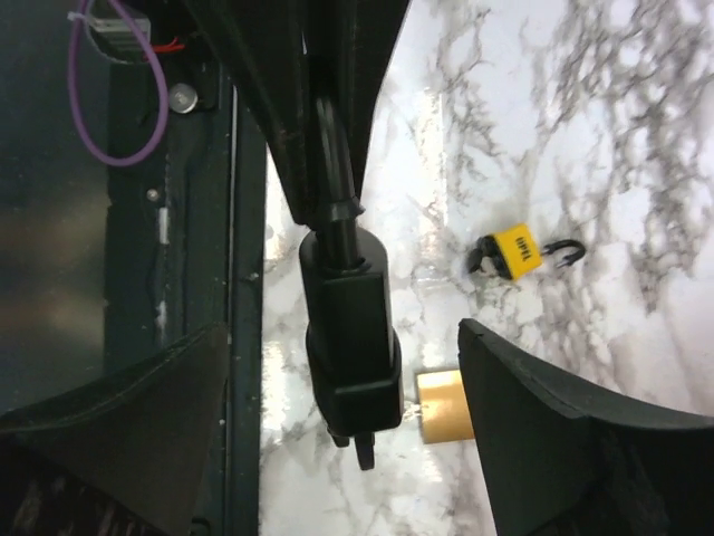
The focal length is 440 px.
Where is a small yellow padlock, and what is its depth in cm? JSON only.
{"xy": [511, 250], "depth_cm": 39.9}
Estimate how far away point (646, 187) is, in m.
0.426
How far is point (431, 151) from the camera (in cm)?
43.4
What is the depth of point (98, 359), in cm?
43.8
